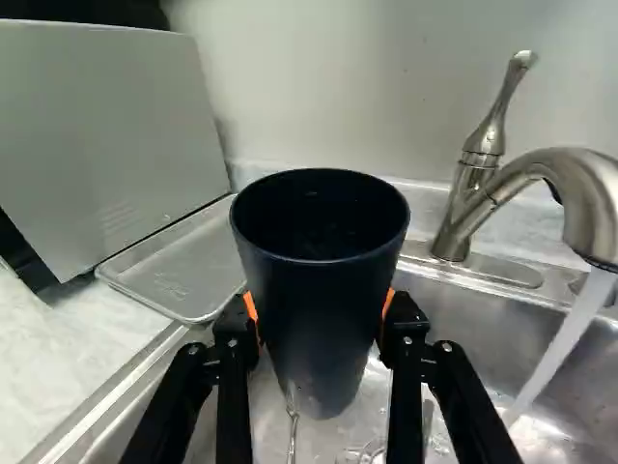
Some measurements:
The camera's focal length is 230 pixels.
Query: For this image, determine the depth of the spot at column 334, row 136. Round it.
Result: Around 46 cm.
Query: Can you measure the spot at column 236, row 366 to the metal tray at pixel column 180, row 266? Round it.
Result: Around 34 cm.
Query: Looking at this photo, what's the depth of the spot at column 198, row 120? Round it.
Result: Around 44 cm.
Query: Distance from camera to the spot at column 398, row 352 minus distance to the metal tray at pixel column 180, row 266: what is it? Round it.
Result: Around -27 cm.
